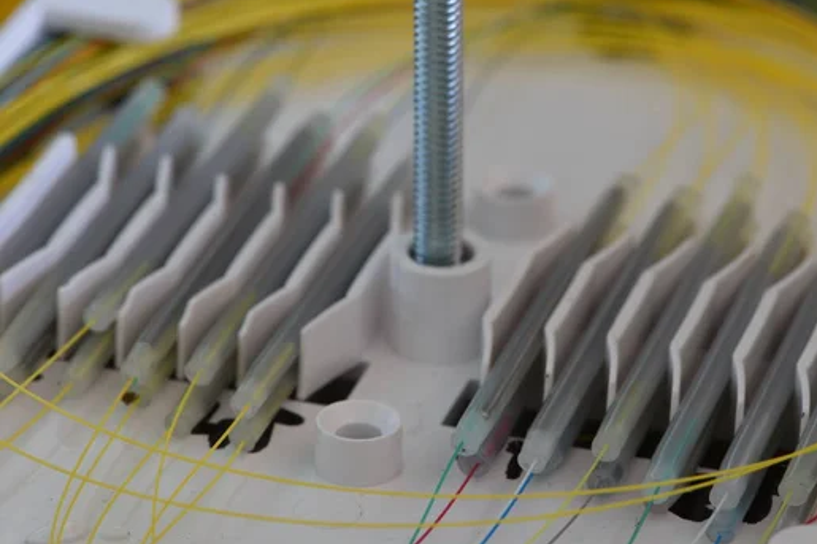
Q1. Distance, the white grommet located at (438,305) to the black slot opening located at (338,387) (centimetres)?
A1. Approximately 1.1 cm.

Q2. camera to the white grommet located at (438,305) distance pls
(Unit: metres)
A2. It's 0.186 m away.

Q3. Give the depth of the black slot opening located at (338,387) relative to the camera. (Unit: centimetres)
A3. It's 18.5 cm away.

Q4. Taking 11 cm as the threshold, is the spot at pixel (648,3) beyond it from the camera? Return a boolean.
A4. True

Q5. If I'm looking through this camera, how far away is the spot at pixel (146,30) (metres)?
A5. It's roughly 0.218 m from the lens.

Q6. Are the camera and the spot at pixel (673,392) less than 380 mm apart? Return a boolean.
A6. True

